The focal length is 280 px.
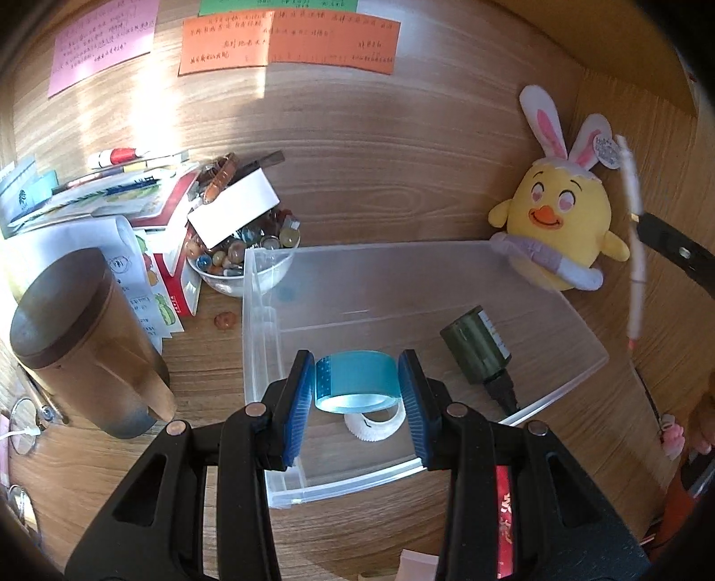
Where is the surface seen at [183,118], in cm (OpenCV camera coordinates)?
(-16.6, -16.3, 18.6)

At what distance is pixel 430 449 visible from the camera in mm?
66

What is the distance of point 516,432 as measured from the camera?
0.216 ft

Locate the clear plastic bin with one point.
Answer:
(559, 322)

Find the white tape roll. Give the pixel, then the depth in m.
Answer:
(376, 427), 0.158 m

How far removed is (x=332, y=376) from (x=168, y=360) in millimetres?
176

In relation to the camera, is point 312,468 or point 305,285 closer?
point 312,468

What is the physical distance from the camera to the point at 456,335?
198 mm

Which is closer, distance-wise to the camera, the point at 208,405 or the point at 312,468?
the point at 312,468

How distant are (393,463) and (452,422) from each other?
11.7 centimetres

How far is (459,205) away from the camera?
0.354 metres

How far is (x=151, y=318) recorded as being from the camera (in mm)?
179

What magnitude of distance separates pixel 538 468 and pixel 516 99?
15.57 inches

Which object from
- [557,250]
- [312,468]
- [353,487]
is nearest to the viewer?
[353,487]

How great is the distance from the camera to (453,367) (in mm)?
223

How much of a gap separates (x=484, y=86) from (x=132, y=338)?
1.358ft

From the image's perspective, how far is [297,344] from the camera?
0.223 metres

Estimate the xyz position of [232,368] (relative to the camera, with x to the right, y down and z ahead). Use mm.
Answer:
(-100, 64, 199)

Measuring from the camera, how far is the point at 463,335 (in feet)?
0.638
